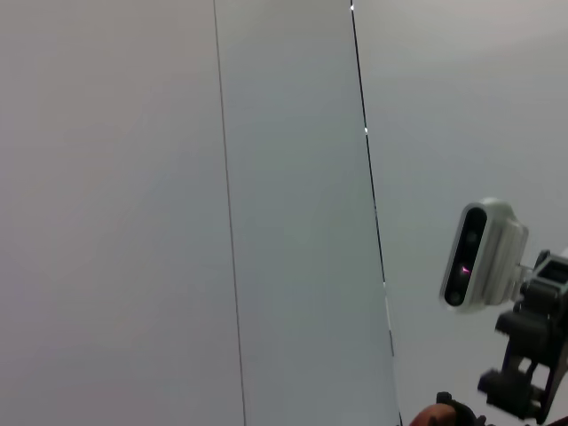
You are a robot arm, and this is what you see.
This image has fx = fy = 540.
A string stretched from the spot at pixel column 53, row 319 to the spot at pixel column 288, row 347 would measure 33 cm.
The range from the camera to the spot at pixel column 53, row 319 is 45 cm.
Measured in 3D, the distance from the spot at pixel column 51, row 77 to the spot at pixel column 201, row 153 is 19 cm.
Between the spot at pixel column 288, row 347 and the spot at pixel column 140, row 344, the one more in the foreground is the spot at pixel column 140, row 344.
The range offset of the spot at pixel column 285, row 71 beyond the spot at pixel column 201, row 153 is 17 cm.
As the crow flies, the spot at pixel column 285, row 71 to the spot at pixel column 19, row 375 is 55 cm.
